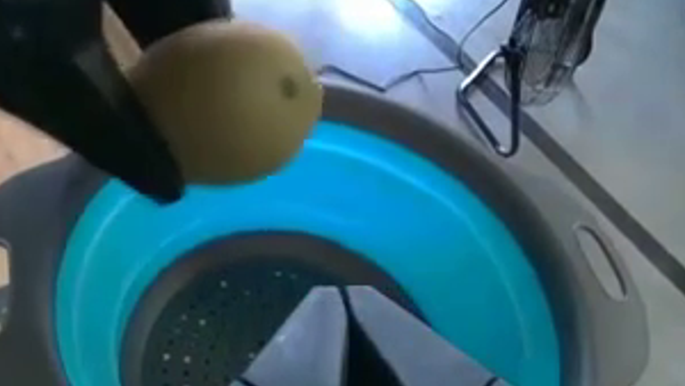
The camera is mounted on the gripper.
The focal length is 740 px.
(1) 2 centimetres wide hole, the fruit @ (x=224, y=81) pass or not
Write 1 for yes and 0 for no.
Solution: 0
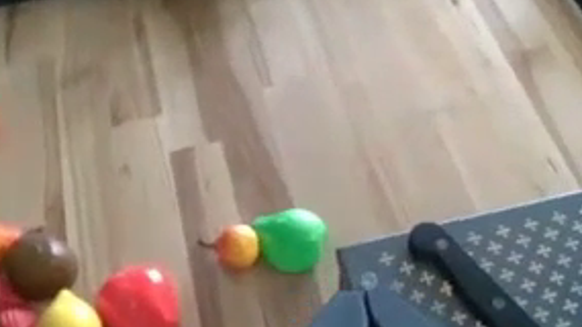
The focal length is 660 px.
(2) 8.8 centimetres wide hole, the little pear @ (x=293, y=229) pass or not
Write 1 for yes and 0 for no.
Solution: 1
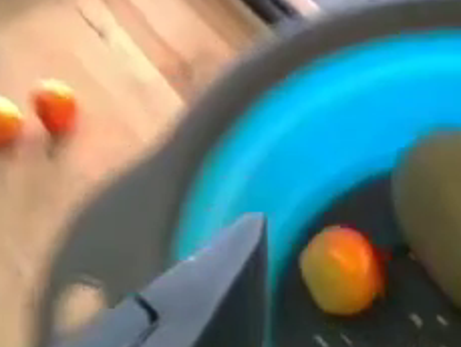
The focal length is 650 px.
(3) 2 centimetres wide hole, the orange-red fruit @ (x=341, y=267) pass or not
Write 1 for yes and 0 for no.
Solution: 0
